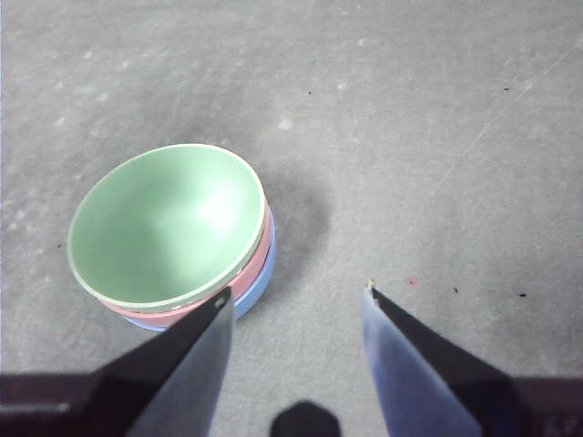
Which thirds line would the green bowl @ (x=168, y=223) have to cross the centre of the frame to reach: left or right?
right
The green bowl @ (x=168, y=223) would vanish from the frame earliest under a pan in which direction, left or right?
right
